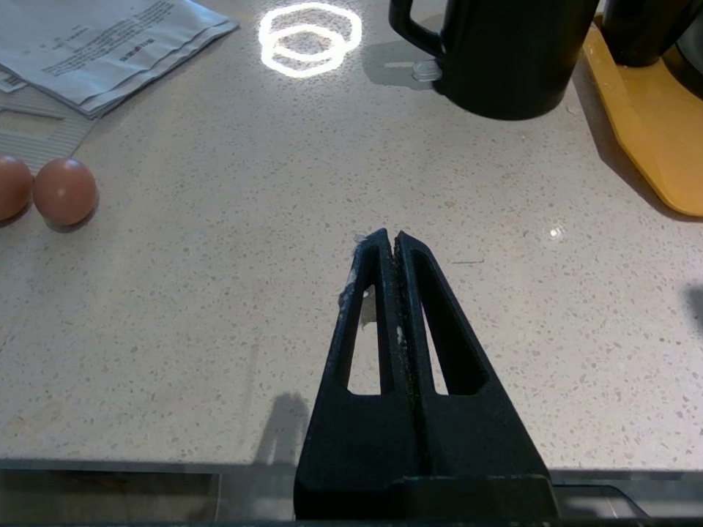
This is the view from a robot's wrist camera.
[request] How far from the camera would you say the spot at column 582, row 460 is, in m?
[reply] ~0.293 m
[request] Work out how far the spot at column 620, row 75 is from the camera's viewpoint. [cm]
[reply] ~45.7 cm
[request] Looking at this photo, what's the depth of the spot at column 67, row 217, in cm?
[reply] ~36.8 cm
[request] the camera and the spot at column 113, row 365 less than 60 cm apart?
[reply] Yep
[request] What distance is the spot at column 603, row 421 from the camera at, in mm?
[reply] ~306 mm
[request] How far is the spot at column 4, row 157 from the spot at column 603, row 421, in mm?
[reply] ~489 mm
